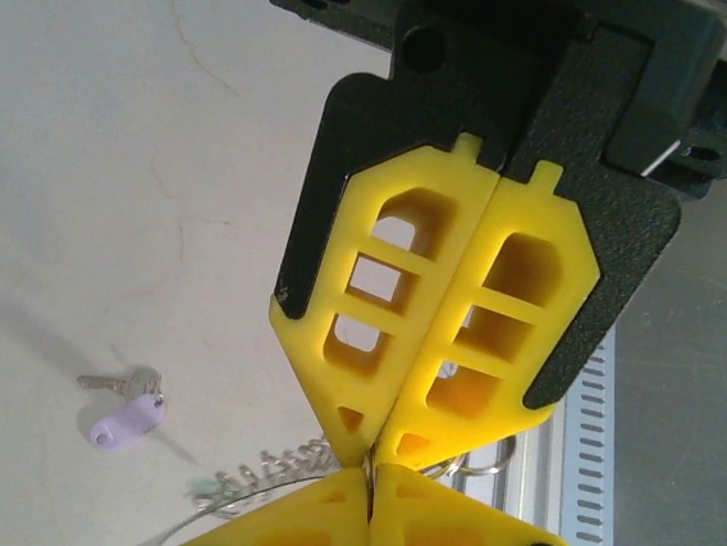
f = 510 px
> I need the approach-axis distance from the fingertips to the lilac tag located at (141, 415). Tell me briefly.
Around 19.4 cm forward.
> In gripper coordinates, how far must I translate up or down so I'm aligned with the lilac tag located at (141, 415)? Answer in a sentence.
Go 13.4 cm down.
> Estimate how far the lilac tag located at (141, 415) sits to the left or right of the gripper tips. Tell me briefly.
Estimate: 14.8 cm to the left.
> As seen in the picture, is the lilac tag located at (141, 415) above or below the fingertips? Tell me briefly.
The lilac tag located at (141, 415) appears above the fingertips in the picture.
